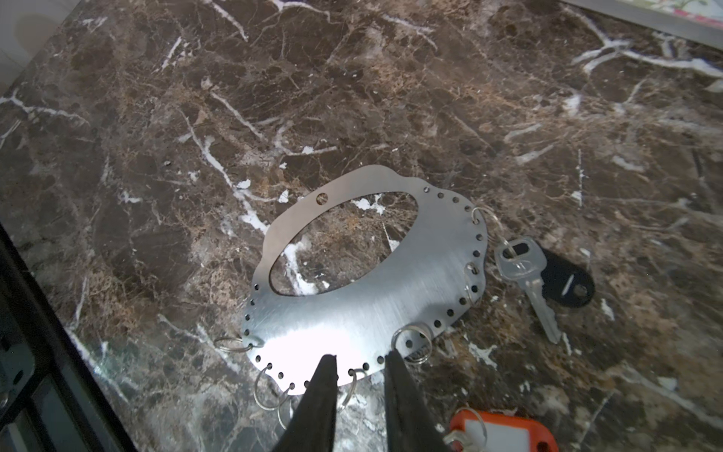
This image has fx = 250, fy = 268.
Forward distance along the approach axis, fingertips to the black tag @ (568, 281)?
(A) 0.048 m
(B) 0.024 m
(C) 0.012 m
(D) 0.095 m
A
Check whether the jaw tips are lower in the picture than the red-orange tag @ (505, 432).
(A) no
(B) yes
A
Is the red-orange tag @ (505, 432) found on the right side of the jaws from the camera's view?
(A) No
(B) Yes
B
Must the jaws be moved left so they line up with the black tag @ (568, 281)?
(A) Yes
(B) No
B
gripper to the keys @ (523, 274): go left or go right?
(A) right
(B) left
A
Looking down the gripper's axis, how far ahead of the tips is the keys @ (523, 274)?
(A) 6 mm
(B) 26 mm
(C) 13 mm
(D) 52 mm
D
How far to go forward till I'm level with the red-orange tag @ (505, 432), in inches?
0.3 in.
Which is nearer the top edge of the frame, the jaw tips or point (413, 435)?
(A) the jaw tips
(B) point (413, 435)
A
